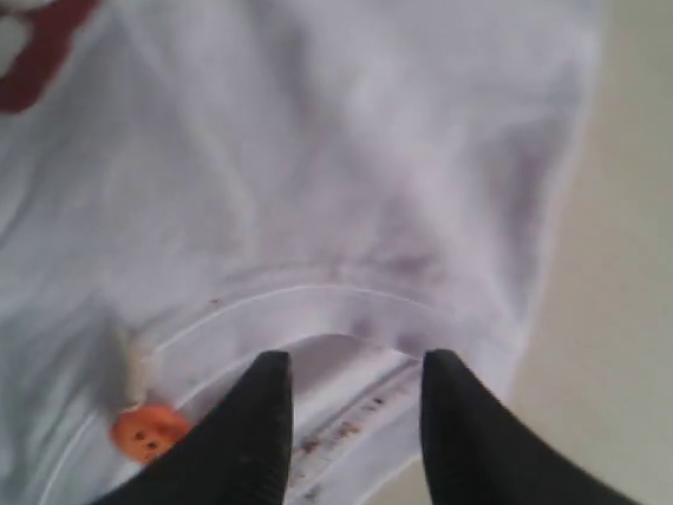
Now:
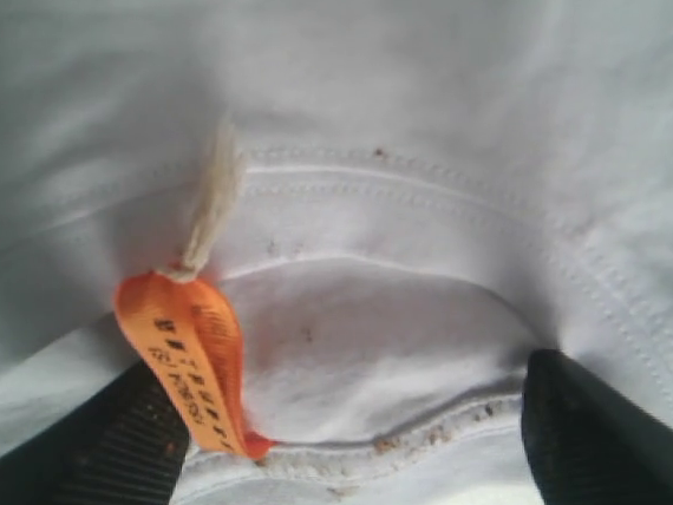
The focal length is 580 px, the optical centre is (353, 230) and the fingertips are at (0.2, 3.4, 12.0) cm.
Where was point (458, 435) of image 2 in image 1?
[365, 425]
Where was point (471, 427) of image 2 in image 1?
[372, 416]
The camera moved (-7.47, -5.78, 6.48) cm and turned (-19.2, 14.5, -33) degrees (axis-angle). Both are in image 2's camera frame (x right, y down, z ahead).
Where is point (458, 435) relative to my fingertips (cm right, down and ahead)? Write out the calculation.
In image 1: (365, 425)
Lens distortion: small
With the camera's turn undone = (365, 425) rotated by (19.2, -14.5, 33) degrees = (171, 171)
Parallax in x = 171 − 458 = -287 px
Pixels from centre = 171 − 353 = -182 px
Depth = (focal length × move right − pixels from centre × move ahead) / parallax = (580 × (-7.47) − (-182) × 6.48) / (-287) = (-4332.6 − (-1179.36)) / (-287) = -3153.24 / (-287) = 11.0 cm
Right of the camera = (x − centre x) × depth / focal length = (458 − 353) × 11.0 / 580 = 2.0 cm
Down from the camera = (y − centre y) × depth / focal length = (435 − 230) × 11.0 / 580 = 3.9 cm
From the fingertips = (right, down, depth) − fingertips = (2.0, 3.9, 11.0) − (0.2, 3.4, 12.0) = (1.8, 0.5, -1.0) cm
Is that point where the fingertips would close? yes
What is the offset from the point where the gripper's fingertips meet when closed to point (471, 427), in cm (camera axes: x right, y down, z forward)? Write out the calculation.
In image 1: (372, 416)
Lens distortion: small
With the camera's turn undone = (372, 416) rotated by (19.2, -14.5, 33) degrees = (182, 167)
Parallax in x = 182 − 471 = -289 px
Pixels from centre = 182 − 353 = -171 px
Depth = (focal length × move right − pixels from centre × move ahead) / parallax = (580 × (-7.47) − (-171) × 6.48) / (-289) = (-4332.6 − (-1108.08)) / (-289) = -3224.52 / (-289) = 11.2 cm
Right of the camera = (x − centre x) × depth / focal length = (471 − 353) × 11.2 / 580 = 2.3 cm
Down from the camera = (y − centre y) × depth / focal length = (427 − 230) × 11.2 / 580 = 3.8 cm
From the fingertips = (right, down, depth) − fingertips = (2.3, 3.8, 11.2) − (0.2, 3.4, 12.0) = (2.1, 0.4, -0.8) cm
Is that point where the fingertips would close? maybe
